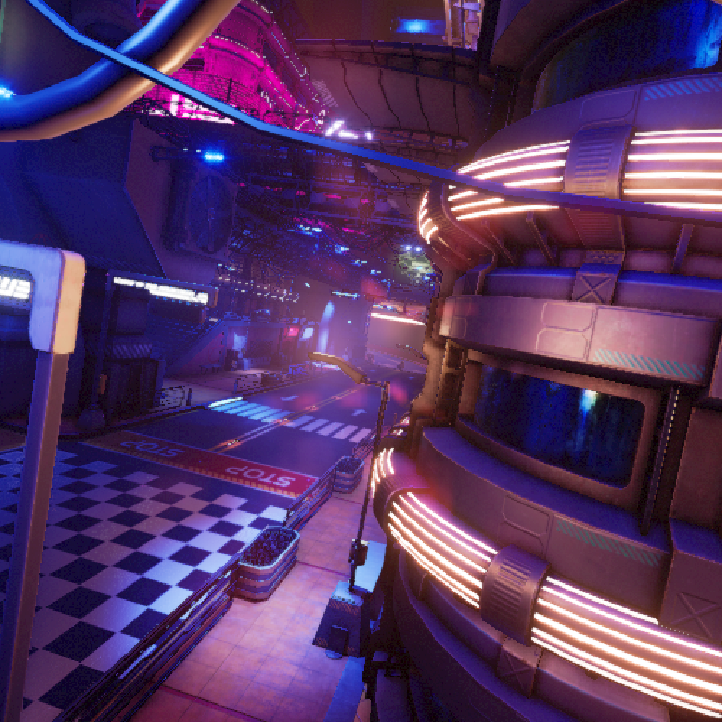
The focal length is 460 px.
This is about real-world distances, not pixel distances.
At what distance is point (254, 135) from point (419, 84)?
86.1ft

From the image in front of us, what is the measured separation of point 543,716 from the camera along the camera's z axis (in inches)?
207

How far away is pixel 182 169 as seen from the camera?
847 inches

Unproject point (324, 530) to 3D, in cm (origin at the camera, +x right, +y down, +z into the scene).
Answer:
(-116, 556, 1542)

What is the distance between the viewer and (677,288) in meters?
4.77

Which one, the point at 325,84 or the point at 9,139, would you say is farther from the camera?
the point at 325,84

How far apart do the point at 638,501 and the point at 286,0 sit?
2965 inches

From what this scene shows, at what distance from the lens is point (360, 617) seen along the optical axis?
10044mm

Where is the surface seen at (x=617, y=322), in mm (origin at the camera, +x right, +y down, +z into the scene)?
(2712, -406, 4715)

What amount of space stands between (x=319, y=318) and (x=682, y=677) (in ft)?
224

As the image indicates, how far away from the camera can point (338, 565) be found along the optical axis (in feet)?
44.2

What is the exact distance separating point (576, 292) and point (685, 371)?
4.75 feet

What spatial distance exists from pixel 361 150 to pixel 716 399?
426 centimetres

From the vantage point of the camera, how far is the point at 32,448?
4.84 m

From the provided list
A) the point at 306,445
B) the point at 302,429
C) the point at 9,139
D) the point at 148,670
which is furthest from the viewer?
the point at 302,429

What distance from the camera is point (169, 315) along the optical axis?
20.5 meters

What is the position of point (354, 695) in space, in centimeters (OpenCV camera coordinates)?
(-10, 635, 899)

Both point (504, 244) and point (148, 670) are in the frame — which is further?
point (148, 670)

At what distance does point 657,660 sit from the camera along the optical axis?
4.22m

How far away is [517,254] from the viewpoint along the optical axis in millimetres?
6260

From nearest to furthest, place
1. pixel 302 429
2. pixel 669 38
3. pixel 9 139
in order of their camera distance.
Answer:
pixel 9 139
pixel 669 38
pixel 302 429

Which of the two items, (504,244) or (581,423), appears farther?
(504,244)

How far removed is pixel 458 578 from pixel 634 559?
191 cm
